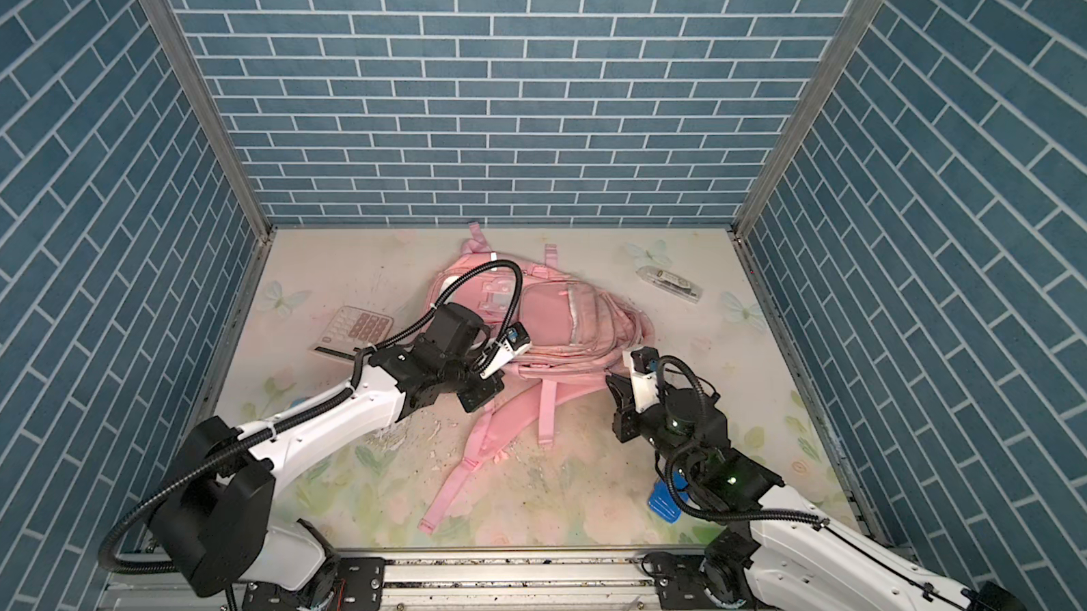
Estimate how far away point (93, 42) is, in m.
0.73
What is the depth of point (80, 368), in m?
0.70
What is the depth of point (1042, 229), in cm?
59.8
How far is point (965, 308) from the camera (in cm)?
69.3
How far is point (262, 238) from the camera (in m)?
1.27
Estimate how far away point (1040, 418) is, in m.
0.60
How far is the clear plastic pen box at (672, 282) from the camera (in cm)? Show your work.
Physical size ≈ 13.6 cm
Edges: (643, 268), (700, 297)
Size in pixels = √((700 − 643)² + (297 − 268)²) = 64 px
Focal length ≈ 500 px
Distance from the camera = focal length × physical size / size in pixels = 500 × 13.6 / 64 = 106.2 cm
